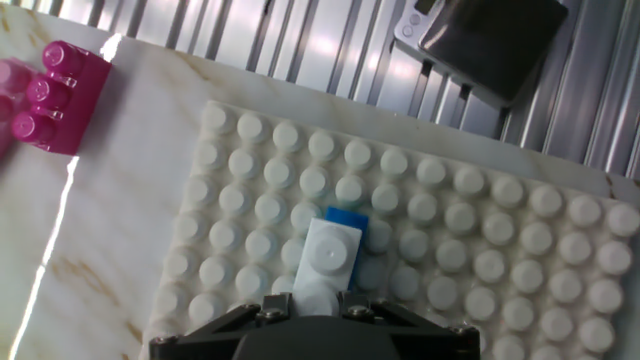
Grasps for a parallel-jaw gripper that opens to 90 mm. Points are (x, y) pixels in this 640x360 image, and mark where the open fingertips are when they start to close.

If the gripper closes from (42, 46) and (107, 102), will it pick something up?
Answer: Yes

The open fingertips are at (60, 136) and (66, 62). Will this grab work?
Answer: No

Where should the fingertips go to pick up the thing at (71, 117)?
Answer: [[27, 82], [101, 113]]

